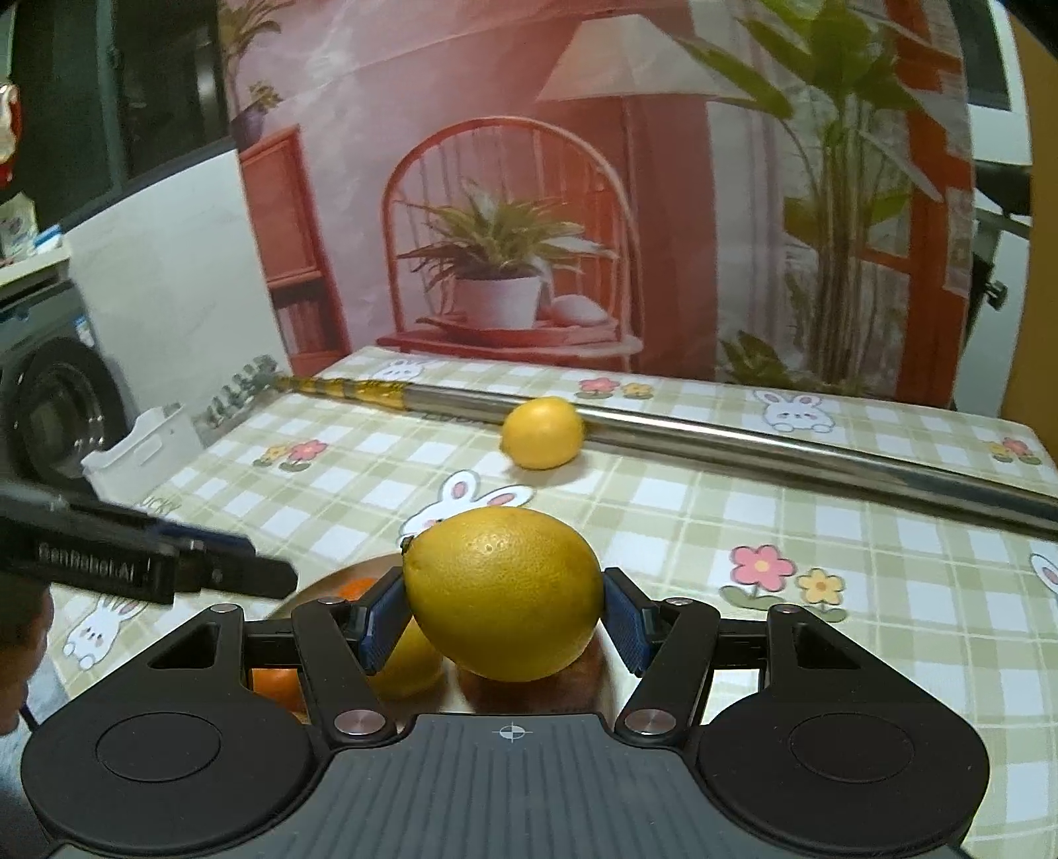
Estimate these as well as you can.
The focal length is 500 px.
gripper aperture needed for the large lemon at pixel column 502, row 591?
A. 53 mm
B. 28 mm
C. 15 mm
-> A. 53 mm
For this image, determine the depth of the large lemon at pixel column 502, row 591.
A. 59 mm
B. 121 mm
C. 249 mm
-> B. 121 mm
